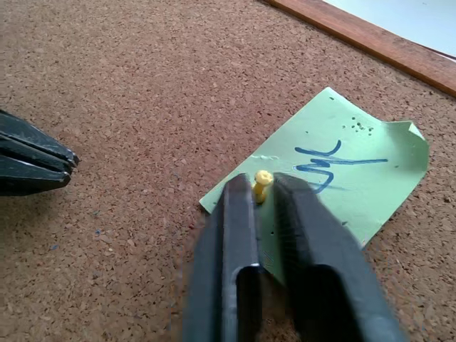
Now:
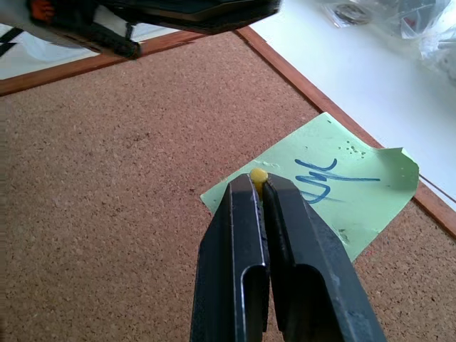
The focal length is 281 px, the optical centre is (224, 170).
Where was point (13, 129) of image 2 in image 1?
out of view
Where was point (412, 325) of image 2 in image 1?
[421, 251]
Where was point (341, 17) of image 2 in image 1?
out of view
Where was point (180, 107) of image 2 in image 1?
[24, 29]
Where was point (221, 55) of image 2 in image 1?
out of view
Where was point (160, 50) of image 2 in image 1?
out of view
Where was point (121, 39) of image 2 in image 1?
moved
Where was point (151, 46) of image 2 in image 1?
out of view
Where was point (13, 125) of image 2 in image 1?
out of view
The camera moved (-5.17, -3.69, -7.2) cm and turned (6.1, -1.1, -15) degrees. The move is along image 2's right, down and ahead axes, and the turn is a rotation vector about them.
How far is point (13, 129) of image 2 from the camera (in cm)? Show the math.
In image 1: out of view, so can't triangulate
Depth by eye ≈ 21.6 cm
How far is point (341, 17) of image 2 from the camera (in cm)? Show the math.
In image 1: out of view, so can't triangulate
Depth by eye ≈ 35.4 cm
